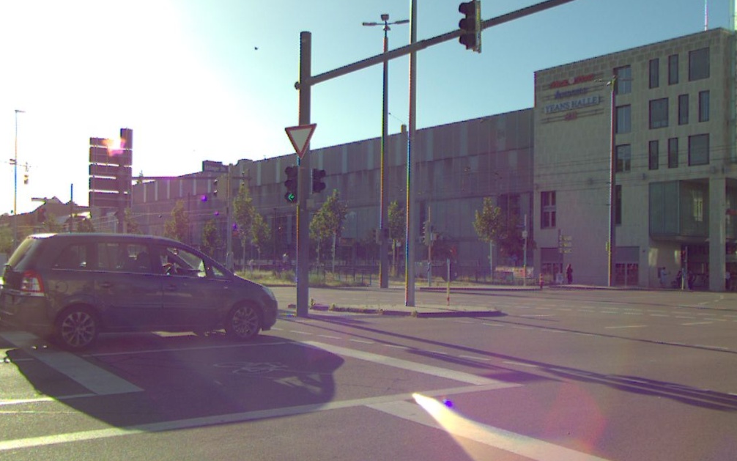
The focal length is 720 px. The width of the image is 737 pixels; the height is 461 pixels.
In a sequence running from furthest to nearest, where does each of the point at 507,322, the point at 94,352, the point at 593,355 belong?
the point at 507,322
the point at 593,355
the point at 94,352

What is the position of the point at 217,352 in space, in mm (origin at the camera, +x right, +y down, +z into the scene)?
(-2040, 1582, 9483)

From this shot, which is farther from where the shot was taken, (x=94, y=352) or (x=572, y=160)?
(x=572, y=160)

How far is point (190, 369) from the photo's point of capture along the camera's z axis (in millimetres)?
8110

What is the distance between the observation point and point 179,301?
10661 millimetres

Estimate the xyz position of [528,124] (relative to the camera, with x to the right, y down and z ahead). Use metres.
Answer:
(16.12, -10.52, 77.97)

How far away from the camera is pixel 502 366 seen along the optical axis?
949 cm

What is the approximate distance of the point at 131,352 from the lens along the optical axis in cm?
931

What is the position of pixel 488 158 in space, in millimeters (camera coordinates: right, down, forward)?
(12702, -7491, 81416)

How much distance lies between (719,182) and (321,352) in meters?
62.8

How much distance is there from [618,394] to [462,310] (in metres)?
10.1

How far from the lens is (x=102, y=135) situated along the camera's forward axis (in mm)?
31574

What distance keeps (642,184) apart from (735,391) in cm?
6416

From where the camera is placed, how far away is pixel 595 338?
12.9m

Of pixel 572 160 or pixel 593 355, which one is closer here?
pixel 593 355

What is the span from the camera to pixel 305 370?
8445 millimetres

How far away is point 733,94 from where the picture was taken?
212 ft

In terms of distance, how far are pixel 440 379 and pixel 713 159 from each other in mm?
63377

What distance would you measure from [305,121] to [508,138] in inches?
2581

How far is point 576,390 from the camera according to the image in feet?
26.4

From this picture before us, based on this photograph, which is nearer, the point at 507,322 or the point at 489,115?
the point at 507,322

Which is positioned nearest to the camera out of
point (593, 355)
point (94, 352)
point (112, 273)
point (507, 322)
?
point (94, 352)

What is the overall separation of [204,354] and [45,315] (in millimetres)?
2338
